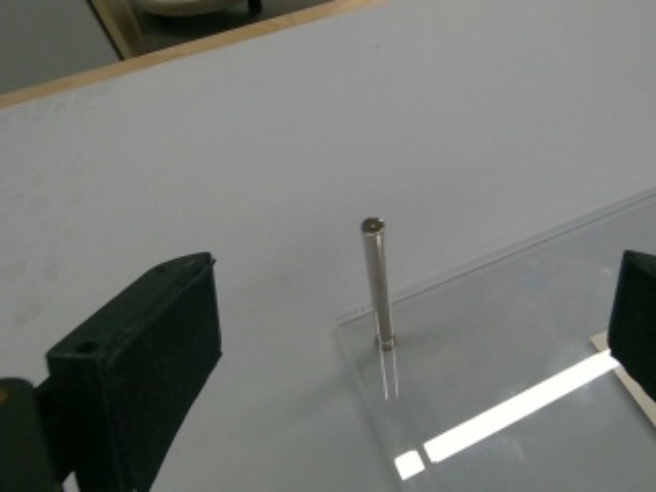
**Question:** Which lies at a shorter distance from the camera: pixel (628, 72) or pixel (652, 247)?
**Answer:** Pixel (652, 247)

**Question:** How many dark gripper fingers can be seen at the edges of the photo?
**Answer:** Two dark gripper fingers can be seen.

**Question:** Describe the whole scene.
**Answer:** A robot gripper's dark fingers reach in from the left and right over a pale grey surface with a wooden edge. Between them, a metal post stands upright near the corner of a clear sheet. The sheet shows a bright white reflection, and part of a tan object is visible by the right finger.

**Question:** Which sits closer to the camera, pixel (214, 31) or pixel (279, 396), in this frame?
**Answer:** Pixel (279, 396)

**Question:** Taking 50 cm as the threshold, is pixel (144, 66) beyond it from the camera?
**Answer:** No

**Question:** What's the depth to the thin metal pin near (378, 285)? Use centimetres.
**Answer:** About 13.8 cm

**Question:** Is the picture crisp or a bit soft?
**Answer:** A bit soft and grainy.

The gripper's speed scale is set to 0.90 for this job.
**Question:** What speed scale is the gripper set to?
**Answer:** The gripper's speed scale is set to 0.90.

